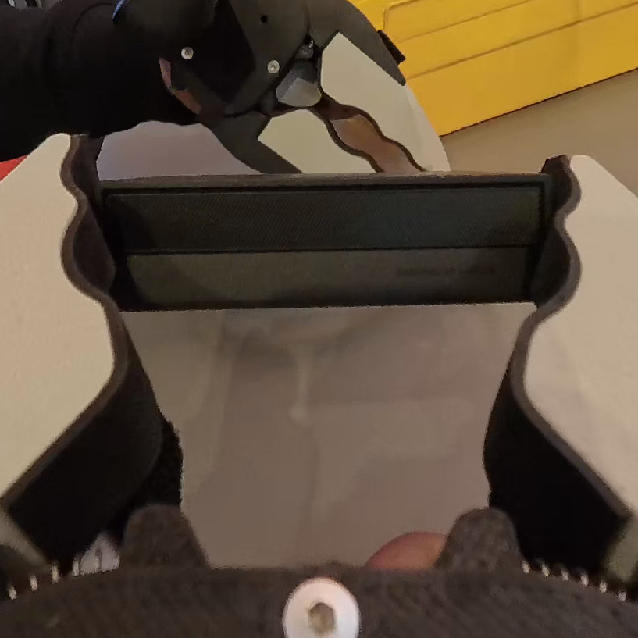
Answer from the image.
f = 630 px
If you measured straight from the black switch at pixel x=324, y=225 to the yellow bin at pixel x=560, y=9 with a ruler, what would you get? No need to be exact.
Answer: ~38 cm
Which one's nearer, the yellow bin at pixel x=560, y=9 or the point at x=200, y=506?
Answer: the point at x=200, y=506
Am I right that the point at x=475, y=381 is closer to the camera than the black switch at pixel x=324, y=225, or not?
Answer: no
Which of the two, the point at x=462, y=336 or the point at x=51, y=254, is further from the camera?
Answer: the point at x=462, y=336
Given 18 cm, is the point at x=184, y=338 nearer the camera than that?
Answer: no
How far does the camera sit from the point at x=26, y=78? No need to be exact.
Answer: ~39 cm
Need depth of the point at x=67, y=415 from the camera. No need to be exact.
Answer: ~7 cm
